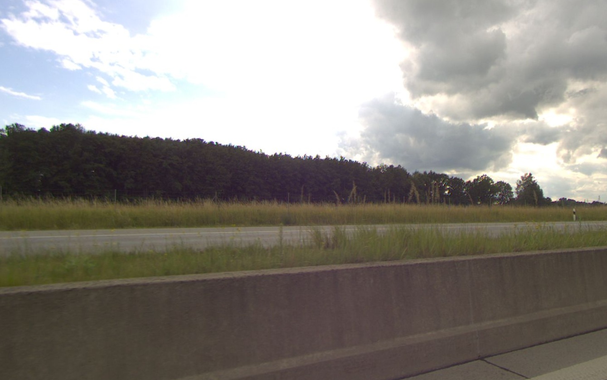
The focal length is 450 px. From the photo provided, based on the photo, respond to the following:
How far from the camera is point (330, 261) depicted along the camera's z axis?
12.5 ft

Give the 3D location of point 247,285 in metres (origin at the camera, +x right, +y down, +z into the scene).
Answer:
(-0.39, 0.65, 3.20)

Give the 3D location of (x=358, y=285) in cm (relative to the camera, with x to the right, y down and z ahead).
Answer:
(46, 75, 363)

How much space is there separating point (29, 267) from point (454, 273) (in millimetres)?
3484

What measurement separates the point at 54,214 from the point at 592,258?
74.5ft

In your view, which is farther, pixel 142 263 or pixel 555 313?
pixel 555 313

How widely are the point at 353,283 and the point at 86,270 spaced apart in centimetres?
197

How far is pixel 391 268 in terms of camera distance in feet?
12.6

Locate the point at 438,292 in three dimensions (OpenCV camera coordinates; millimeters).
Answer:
(1243, 903, 4050)

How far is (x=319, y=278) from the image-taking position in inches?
135

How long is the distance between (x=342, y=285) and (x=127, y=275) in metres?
1.59

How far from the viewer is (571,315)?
4.95 m

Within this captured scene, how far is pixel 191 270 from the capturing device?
3254mm

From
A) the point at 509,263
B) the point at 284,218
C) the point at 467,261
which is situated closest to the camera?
the point at 467,261

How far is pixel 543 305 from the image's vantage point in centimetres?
473

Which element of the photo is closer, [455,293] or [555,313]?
[455,293]

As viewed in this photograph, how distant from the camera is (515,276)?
4641mm

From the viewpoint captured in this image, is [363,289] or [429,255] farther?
[429,255]

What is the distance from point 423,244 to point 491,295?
32.8 inches

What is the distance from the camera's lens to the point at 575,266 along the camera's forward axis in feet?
16.9

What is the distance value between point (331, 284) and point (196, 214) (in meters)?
22.7

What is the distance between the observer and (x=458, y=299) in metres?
4.17

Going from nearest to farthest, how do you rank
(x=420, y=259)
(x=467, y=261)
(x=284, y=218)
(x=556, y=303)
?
(x=420, y=259), (x=467, y=261), (x=556, y=303), (x=284, y=218)
